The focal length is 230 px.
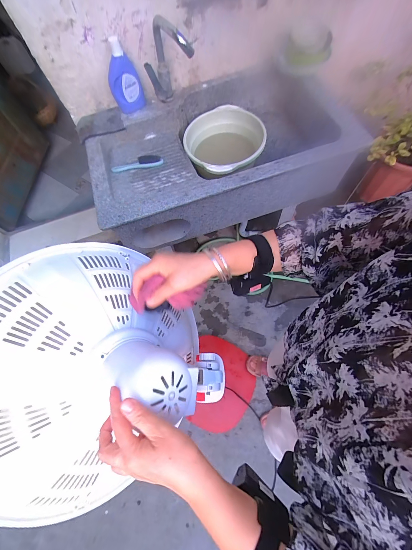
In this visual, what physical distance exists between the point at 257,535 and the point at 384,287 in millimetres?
276

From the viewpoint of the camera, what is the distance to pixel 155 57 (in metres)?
0.772

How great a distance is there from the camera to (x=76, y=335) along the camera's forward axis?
14.37 inches

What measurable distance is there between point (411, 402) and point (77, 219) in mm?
1618

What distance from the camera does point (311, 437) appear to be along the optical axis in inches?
10.59

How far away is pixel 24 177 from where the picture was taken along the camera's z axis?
60.70 inches

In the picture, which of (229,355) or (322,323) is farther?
(229,355)

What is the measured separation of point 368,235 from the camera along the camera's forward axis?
0.290 m

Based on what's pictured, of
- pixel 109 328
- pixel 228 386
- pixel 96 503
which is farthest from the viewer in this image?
pixel 228 386

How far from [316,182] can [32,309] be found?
2.994ft

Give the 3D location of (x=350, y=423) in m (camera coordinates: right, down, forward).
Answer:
(0.143, 0.147, 0.233)

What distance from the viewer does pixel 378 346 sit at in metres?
0.236

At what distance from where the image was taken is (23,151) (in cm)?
155.0

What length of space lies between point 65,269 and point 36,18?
78.9 centimetres

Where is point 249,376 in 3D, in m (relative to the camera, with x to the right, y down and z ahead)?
(0.219, 0.513, 1.188)

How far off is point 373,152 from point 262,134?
42.1cm

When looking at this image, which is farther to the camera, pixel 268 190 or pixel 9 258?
pixel 9 258

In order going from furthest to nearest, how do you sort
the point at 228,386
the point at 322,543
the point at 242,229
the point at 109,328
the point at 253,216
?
the point at 242,229 > the point at 228,386 > the point at 253,216 > the point at 109,328 > the point at 322,543

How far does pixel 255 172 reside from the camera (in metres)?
0.714

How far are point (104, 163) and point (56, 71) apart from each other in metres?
0.317

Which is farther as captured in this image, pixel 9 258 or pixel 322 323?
pixel 9 258

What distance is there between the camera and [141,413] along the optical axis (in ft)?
0.871

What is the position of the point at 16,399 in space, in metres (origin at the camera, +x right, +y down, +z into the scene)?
(-0.260, 0.171, 0.322)
